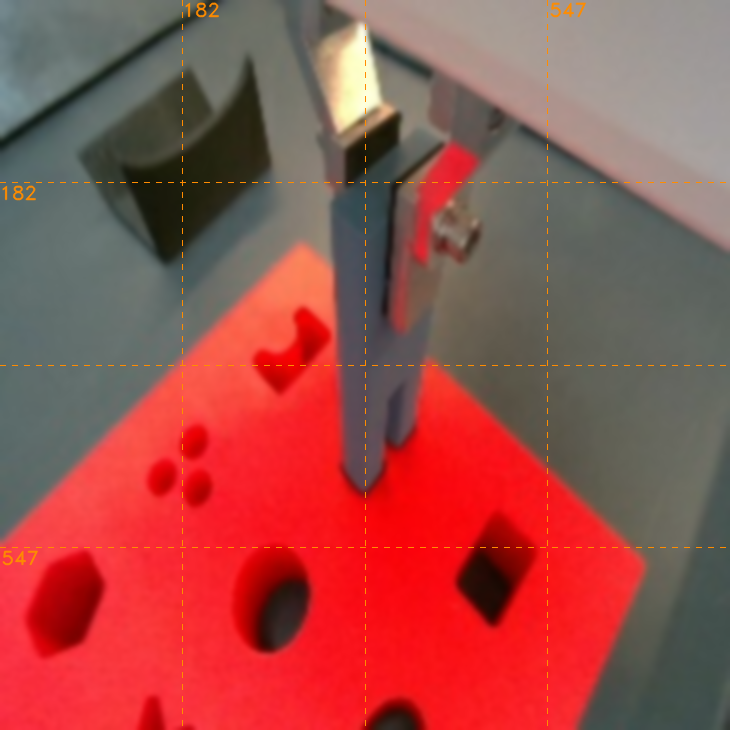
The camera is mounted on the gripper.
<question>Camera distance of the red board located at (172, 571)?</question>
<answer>approximately 8.0 inches</answer>
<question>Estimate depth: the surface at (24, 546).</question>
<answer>approximately 8.3 inches</answer>
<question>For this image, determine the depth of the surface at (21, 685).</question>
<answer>approximately 7.4 inches</answer>
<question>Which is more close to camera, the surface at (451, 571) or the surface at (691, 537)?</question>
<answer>the surface at (451, 571)</answer>
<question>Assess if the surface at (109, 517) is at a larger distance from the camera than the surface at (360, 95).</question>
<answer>yes</answer>
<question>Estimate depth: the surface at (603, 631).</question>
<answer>approximately 7.2 inches</answer>
